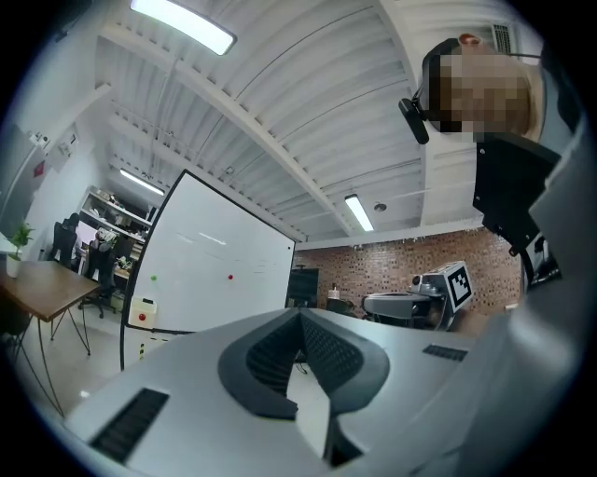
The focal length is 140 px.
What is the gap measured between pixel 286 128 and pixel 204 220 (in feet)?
5.851

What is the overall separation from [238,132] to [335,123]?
150.5 centimetres

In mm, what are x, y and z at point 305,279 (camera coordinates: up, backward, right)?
(-1146, -3570, 95)

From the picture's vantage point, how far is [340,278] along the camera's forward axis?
3996mm

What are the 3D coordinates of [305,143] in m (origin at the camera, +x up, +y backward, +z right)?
(1.452, -2.012, 0.058)

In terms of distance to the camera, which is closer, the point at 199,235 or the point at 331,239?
the point at 199,235

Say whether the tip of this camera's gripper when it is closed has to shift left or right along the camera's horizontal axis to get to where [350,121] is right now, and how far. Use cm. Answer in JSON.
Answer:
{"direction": "right", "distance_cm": 65.9}

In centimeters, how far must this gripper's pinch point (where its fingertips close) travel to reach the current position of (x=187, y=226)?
102.0

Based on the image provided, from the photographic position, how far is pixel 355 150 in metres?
1.994

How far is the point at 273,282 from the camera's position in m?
1.408

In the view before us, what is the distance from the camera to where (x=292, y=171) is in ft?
7.436

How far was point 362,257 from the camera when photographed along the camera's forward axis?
152.37 inches

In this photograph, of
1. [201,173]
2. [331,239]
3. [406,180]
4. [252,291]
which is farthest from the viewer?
[331,239]

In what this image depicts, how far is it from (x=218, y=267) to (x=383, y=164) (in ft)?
9.206

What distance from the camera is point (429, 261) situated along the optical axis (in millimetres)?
2812

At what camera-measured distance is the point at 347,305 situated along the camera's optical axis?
196.0cm

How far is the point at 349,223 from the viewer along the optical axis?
4.151 m

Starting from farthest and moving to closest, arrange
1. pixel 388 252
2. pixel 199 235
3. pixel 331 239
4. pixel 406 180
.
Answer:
pixel 331 239, pixel 388 252, pixel 406 180, pixel 199 235

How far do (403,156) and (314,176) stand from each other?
164.8 cm

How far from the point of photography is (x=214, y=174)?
2790 mm

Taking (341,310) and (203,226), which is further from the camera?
(341,310)

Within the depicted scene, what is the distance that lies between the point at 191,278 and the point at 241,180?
274.8cm

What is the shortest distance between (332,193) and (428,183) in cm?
194.8

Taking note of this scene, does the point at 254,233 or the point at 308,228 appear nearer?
the point at 254,233

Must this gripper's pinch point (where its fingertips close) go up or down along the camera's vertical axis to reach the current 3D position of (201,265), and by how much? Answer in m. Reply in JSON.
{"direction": "down", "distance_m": 0.157}

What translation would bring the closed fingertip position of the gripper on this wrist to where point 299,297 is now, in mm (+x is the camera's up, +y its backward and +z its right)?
(-1578, -3374, -58)

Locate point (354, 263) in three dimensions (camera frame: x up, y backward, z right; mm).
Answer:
(-822, -3929, 1547)
